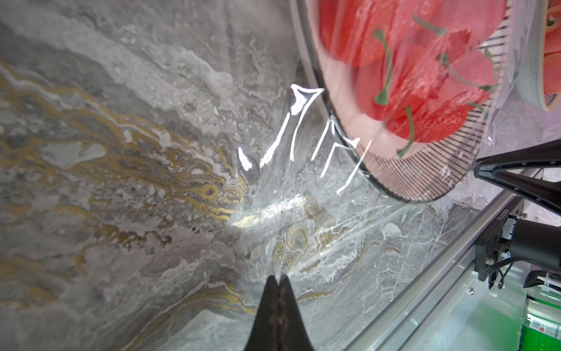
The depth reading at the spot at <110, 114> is 7.2cm.
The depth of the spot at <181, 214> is 8.8cm.
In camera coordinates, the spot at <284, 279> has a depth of 9.0cm.
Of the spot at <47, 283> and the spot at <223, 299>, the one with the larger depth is the spot at <223, 299>.
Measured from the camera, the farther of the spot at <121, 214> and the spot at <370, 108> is the spot at <370, 108>.
